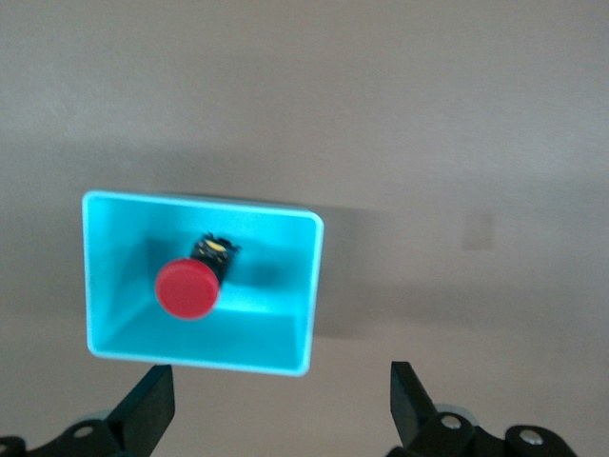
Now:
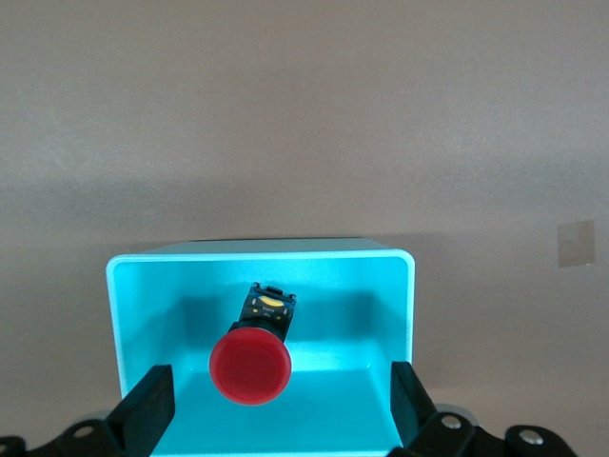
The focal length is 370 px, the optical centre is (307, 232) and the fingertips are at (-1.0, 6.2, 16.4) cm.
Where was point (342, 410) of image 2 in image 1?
[263, 341]
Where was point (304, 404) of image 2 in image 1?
[234, 334]
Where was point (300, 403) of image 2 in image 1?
[232, 333]
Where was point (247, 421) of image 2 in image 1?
[187, 340]
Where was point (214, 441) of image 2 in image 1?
[157, 348]
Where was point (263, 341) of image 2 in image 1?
[197, 269]
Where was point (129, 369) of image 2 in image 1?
[94, 282]
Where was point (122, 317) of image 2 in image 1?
[92, 240]
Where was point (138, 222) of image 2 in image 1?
[117, 171]
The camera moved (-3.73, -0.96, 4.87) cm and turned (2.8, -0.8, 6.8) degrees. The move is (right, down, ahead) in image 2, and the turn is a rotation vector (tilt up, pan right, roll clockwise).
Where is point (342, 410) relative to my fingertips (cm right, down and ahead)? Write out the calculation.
In image 1: (263, 341)
Lens distortion: small
With the camera's turn undone = (263, 341) rotated by (-2.8, 0.8, -6.8) degrees = (282, 365)
Disparity in x = 282 - 342 = -60 px
Pixels from centre = 282 - 307 = -25 px
Depth = (focal length * move right - pixels from centre * move ahead) / disparity = (370 * (-3.73) - (-25) * 4.87) / (-60) = (-1380.1 - (-121.75)) / (-60) = -1258.35 / (-60) = 21.0 cm
Right of the camera = (x - centre x) * depth / focal length = (342 - 307) * 21.0 / 370 = 2.0 cm
Down from the camera = (y - centre y) * depth / focal length = (410 - 232) * 21.0 / 370 = 10.1 cm
From the fingertips = (right, down, depth) - fingertips = (2.0, 10.1, 21.0) - (-1.0, 6.2, 16.4) = (3.0, 3.9, 4.6) cm
Is that point where the fingertips would close? no
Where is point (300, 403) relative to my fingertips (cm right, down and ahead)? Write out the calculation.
In image 1: (232, 333)
Lens distortion: small
With the camera's turn undone = (232, 333) rotated by (-2.8, 0.8, -6.8) degrees = (250, 360)
Disparity in x = 250 - 300 = -50 px
Pixels from centre = 250 - 307 = -57 px
Depth = (focal length * move right - pixels from centre * move ahead) / disparity = (370 * (-3.73) - (-57) * 4.87) / (-50) = (-1380.1 - (-277.59)) / (-50) = -1102.51 / (-50) = 22.1 cm
Right of the camera = (x - centre x) * depth / focal length = (300 - 307) * 22.1 / 370 = -0.4 cm
Down from the camera = (y - centre y) * depth / focal length = (403 - 232) * 22.1 / 370 = 10.2 cm
From the fingertips = (right, down, depth) - fingertips = (-0.4, 10.2, 22.1) - (-1.0, 6.2, 16.4) = (0.6, 4.0, 5.7) cm
Is that point where the fingertips would close? no
